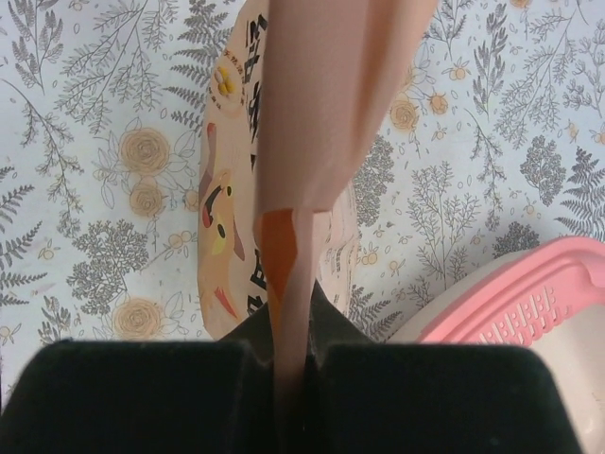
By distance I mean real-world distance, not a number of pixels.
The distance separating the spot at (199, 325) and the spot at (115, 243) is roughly 10 centimetres.
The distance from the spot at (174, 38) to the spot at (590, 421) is 61 centimetres.
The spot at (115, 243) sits 32 centimetres from the camera.
